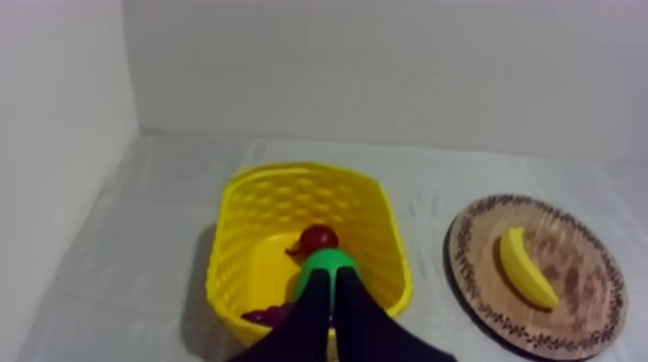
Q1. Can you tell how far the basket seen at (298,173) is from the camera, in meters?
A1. 0.448 meters.

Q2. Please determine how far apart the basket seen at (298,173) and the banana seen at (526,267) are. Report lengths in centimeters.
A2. 31.4 centimeters.

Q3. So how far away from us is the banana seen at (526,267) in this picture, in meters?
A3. 0.419 meters.

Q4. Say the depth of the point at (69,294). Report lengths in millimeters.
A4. 382 millimeters.

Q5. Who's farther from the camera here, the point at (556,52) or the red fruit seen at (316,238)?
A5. The point at (556,52).

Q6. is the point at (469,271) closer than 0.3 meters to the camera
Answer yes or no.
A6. No.

